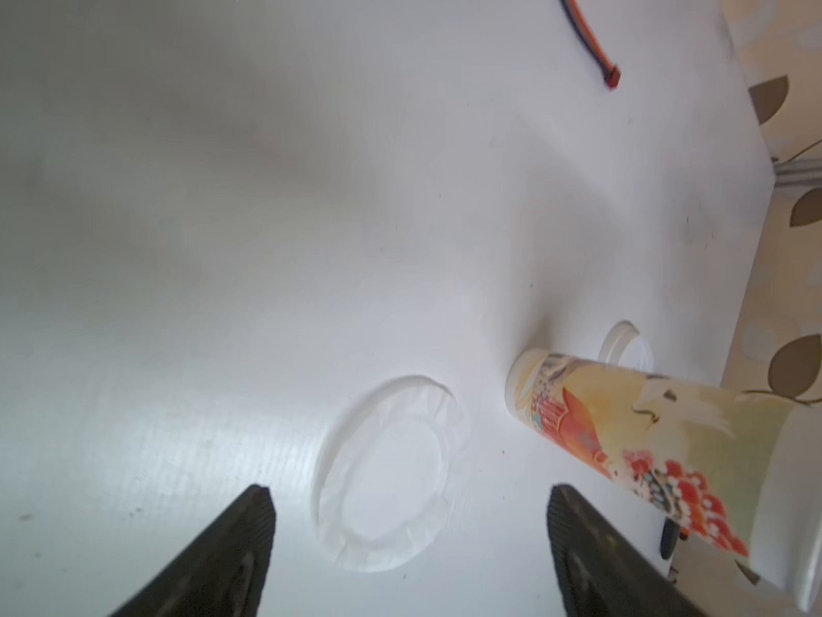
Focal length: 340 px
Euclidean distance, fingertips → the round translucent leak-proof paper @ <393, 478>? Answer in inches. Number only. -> 5.6
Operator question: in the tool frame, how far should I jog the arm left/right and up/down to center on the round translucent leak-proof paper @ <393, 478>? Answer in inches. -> 0.5 to the left and 4.3 down
